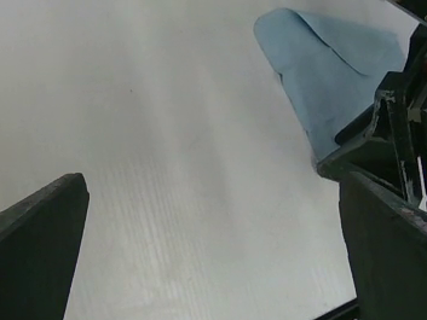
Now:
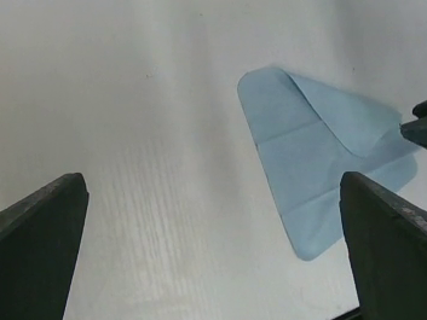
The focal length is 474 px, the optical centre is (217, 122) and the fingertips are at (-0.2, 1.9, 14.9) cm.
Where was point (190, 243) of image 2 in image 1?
[178, 248]
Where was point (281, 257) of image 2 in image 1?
[267, 259]
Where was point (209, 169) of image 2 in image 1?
[195, 177]
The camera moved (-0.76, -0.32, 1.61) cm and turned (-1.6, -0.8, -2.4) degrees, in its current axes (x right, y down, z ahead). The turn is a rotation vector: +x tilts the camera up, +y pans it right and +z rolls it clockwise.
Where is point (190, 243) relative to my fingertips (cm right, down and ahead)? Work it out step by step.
Match in image 1: (178, 248)
Lens distortion: small
With the camera's turn undone = (178, 248) rotated by (1.6, 0.8, 2.4) degrees = (180, 232)
Disparity in y = 232 - 243 = -11 px
Pixels from centre = 232 - 122 = 110 px
Depth = (focal length × move down - pixels from centre × move ahead) / disparity = (474 × (-0.32) - 110 × 1.61) / (-11) = (-151.68 - 177.1) / (-11) = -328.78 / (-11) = 29.9 cm
Right of the camera = (x - centre x) × depth / focal length = (190 - 217) × 29.9 / 474 = -1.7 cm
Down from the camera = (y - centre y) × depth / focal length = (243 - 122) × 29.9 / 474 = 7.6 cm
From the fingertips = (right, down, depth) - fingertips = (-1.7, 7.6, 29.9) - (-0.2, 1.9, 14.9) = (-1.5, 5.7, 15.0) cm
Is that point where the fingertips would close? no
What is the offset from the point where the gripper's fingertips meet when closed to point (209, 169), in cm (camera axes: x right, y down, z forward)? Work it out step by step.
Match in image 1: (195, 177)
Lens distortion: small
With the camera's turn undone = (195, 177) rotated by (1.6, 0.8, 2.4) degrees = (200, 163)
Disparity in x = 200 - 209 = -9 px, too small to triangulate
Depth ≈ 30.7 cm
Right of the camera = (x - centre x) × depth / focal length = (209 - 217) × 30.7 / 474 = -0.5 cm
Down from the camera = (y - centre y) × depth / focal length = (169 - 122) × 30.7 / 474 = 3.0 cm
From the fingertips = (right, down, depth) - fingertips = (-0.5, 3.0, 30.7) - (-0.2, 1.9, 14.9) = (-0.3, 1.1, 15.8) cm
Is that point where the fingertips would close? no
